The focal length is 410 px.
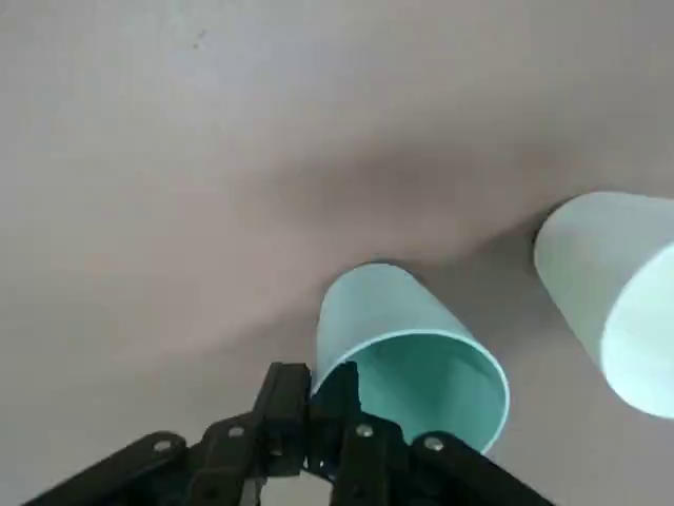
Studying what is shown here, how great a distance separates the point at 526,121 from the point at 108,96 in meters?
0.196

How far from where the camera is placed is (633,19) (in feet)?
0.570

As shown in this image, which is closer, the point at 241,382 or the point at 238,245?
the point at 238,245

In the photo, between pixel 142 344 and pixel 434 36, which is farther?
pixel 142 344

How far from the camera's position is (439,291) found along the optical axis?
0.223m

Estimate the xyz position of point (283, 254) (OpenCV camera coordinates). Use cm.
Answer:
(-3.0, -0.2, 21.6)

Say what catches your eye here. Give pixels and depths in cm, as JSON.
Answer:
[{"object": "green cup", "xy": [410, 358], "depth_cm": 21.1}, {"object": "white cup", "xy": [622, 296], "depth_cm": 12.9}]

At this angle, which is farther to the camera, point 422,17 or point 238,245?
point 238,245

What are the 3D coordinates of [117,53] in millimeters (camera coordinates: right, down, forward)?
(-101, -92, 182)

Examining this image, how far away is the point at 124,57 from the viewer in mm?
183

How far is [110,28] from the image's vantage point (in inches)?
7.04

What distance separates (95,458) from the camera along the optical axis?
27.6 cm

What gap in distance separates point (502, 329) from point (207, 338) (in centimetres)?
17.0

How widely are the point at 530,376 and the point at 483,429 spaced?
10.3cm

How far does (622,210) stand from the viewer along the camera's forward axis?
0.158 meters

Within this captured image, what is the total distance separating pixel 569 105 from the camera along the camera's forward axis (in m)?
0.187

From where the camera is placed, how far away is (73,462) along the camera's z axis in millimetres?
277

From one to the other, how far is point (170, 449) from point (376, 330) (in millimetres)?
73
